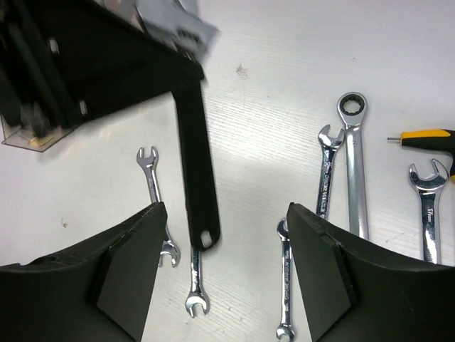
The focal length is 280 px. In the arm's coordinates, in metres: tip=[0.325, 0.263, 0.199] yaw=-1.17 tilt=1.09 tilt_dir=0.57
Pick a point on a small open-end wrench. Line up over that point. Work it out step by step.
Small open-end wrench: pixel (329, 144)
Where the gripper would land: (280, 220)
Gap right in the picture ≈ 0.061 m
Gap up in the picture ≈ 0.085 m
Picture right, in the arm's axes = (cos(yaw), sin(yaw)) = (cos(-1.17), sin(-1.17)) = (0.390, -0.921)
Picture up, in the arm's axes = (-sin(yaw), cos(yaw)) = (0.921, 0.390)
Move = gap right × picture right + gap up × picture up = 0.061 × (0.390, -0.921) + 0.085 × (0.921, 0.390) = (0.102, -0.023) m
Goal = tip + move = (0.325, 0.263) + (0.102, -0.023) = (0.427, 0.240) m
Distance to move = √(0.102² + (-0.023)²) = 0.105 m
Already lined up (within 0.02 m)? 0.105 ≥ 0.02, so no
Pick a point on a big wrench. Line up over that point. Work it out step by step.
Big wrench: pixel (352, 119)
Where the gripper would land: (280, 220)
Gap right in the picture ≈ 0.088 m
Gap up in the picture ≈ 0.109 m
Picture right, in the arm's axes = (cos(yaw), sin(yaw)) = (cos(-1.17), sin(-1.17)) = (0.390, -0.921)
Picture up, in the arm's axes = (-sin(yaw), cos(yaw)) = (0.921, 0.390)
Move = gap right × picture right + gap up × picture up = 0.088 × (0.390, -0.921) + 0.109 × (0.921, 0.390) = (0.135, -0.039) m
Goal = tip + move = (0.325, 0.263) + (0.135, -0.039) = (0.460, 0.224) m
Distance to move = √(0.135² + (-0.039)²) = 0.141 m
Already lined up (within 0.02 m)? 0.141 ≥ 0.02, so no
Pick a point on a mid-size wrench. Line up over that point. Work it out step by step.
Mid-size wrench: pixel (147, 163)
Where the gripper would land: (280, 220)
Gap right in the picture ≈ -0.184 m
Gap up in the picture ≈ 0.082 m
Picture right, in the arm's axes = (cos(yaw), sin(yaw)) = (cos(-1.17), sin(-1.17)) = (0.390, -0.921)
Picture up, in the arm's axes = (-sin(yaw), cos(yaw)) = (0.921, 0.390)
Move = gap right × picture right + gap up × picture up = -0.184 × (0.390, -0.921) + 0.082 × (0.921, 0.390) = (0.004, 0.201) m
Goal = tip + move = (0.325, 0.263) + (0.004, 0.201) = (0.329, 0.464) m
Distance to move = √(0.004² + 0.201²) = 0.201 m
Already lined up (within 0.02 m)? 0.201 ≥ 0.02, so no
